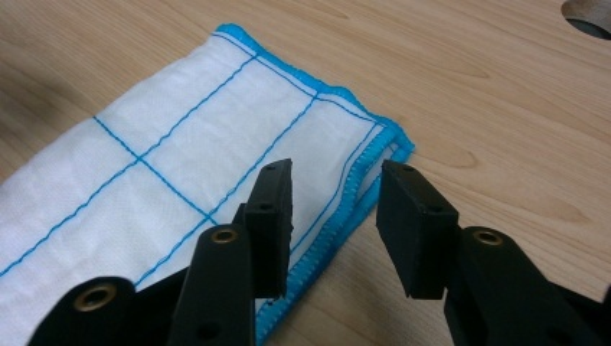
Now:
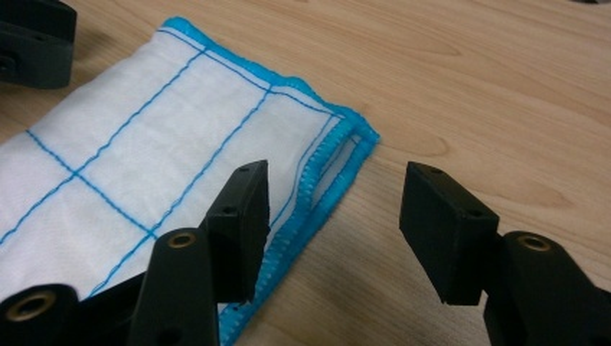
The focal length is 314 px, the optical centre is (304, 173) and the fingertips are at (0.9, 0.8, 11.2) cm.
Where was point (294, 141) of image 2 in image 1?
[340, 144]
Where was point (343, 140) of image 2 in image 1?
[385, 146]
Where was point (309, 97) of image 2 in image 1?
[354, 105]
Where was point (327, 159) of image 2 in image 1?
[371, 162]
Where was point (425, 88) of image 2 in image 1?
[456, 106]
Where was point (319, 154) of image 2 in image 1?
[364, 157]
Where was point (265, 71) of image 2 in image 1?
[312, 79]
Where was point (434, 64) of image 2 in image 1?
[464, 84]
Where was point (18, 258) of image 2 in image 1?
[91, 229]
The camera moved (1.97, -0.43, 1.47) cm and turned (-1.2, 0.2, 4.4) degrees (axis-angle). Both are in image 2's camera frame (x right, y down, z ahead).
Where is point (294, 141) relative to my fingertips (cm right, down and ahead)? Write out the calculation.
Match in image 1: (340, 144)
Lens distortion: small
With the camera's turn undone = (340, 144) rotated by (1.2, -0.2, -4.4) degrees = (336, 135)
Disparity in x = 336 - 294 = 42 px
Pixels from centre = 336 - 304 = 32 px
Depth = (focal length * move right - pixels from centre * move ahead) / disparity = (314 * 1.97 - 32 * 1.47) / 42 = (618.58 - 47.04) / 42 = 571.54 / 42 = 13.6 cm
Right of the camera = (x - centre x) * depth / focal length = (294 - 304) * 13.6 / 314 = -0.4 cm
Down from the camera = (y - centre y) * depth / focal length = (141 - 173) * 13.6 / 314 = -1.4 cm
From the fingertips = (right, down, depth) - fingertips = (-0.4, -1.4, 13.6) - (0.9, 0.8, 11.2) = (-1.3, -2.2, 2.4) cm
Between the fingers? no
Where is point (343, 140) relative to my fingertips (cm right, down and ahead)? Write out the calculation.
Match in image 1: (385, 146)
Lens distortion: small
With the camera's turn undone = (385, 146) rotated by (1.2, -0.2, -4.4) degrees = (381, 133)
Disparity in x = 381 - 343 = 38 px
Pixels from centre = 381 - 304 = 77 px
Depth = (focal length * move right - pixels from centre * move ahead) / disparity = (314 * 1.97 - 77 * 1.47) / 38 = (618.58 - 113.19) / 38 = 505.39 / 38 = 13.3 cm
Right of the camera = (x - centre x) * depth / focal length = (343 - 304) * 13.3 / 314 = 1.7 cm
Down from the camera = (y - centre y) * depth / focal length = (140 - 173) * 13.3 / 314 = -1.4 cm
From the fingertips = (right, down, depth) - fingertips = (1.7, -1.4, 13.3) - (0.9, 0.8, 11.2) = (0.8, -2.2, 2.1) cm
Between the fingers? no
